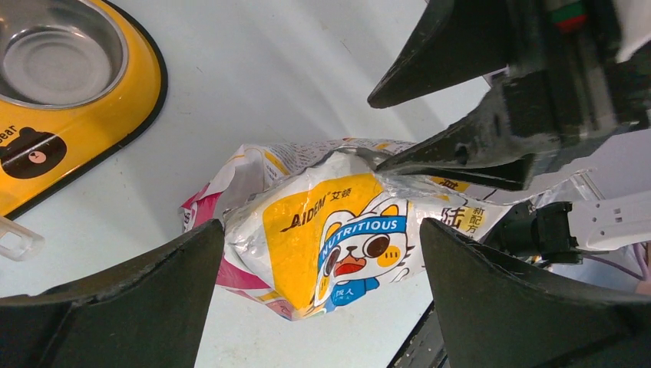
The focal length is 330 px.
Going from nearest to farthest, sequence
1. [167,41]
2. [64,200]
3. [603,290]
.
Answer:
[603,290] < [64,200] < [167,41]

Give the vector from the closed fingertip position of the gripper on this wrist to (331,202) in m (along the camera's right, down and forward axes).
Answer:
(0.005, -0.008, 0.046)

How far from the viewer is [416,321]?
47.8 centimetres

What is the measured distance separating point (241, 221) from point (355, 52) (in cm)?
46.1

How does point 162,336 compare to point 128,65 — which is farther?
point 128,65

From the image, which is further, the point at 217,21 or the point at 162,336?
the point at 217,21

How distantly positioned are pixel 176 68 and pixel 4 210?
0.781 ft

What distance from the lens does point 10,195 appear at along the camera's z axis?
0.313 meters

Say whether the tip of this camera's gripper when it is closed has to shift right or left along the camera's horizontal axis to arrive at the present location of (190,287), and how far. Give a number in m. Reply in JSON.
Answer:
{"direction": "left", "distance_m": 0.042}

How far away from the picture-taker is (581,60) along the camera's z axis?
0.084m

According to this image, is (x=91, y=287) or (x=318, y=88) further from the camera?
(x=318, y=88)

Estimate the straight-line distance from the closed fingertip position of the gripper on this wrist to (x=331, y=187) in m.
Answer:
0.042

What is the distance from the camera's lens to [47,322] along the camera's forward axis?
0.053 meters

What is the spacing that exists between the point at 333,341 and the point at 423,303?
15.4cm

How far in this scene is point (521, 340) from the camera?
0.072 meters

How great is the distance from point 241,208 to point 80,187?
27.8 cm

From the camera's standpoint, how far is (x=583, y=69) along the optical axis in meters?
0.084

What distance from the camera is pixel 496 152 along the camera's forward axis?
103 millimetres

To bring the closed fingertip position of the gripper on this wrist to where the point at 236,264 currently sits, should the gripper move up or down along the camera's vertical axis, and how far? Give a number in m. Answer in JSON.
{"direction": "down", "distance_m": 0.027}

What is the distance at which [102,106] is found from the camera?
344mm

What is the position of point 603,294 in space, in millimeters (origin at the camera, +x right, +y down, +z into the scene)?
(53, 21, 63)

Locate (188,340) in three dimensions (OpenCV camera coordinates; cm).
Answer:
(-4.5, 5.0, 10.5)

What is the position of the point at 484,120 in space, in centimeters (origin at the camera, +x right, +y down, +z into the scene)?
(5.0, -2.1, 10.5)

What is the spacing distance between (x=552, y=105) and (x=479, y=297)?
0.180 feet

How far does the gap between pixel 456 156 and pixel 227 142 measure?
0.352 m

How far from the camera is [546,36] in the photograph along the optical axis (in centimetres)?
8.7

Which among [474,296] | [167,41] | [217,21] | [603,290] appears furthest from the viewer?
[217,21]
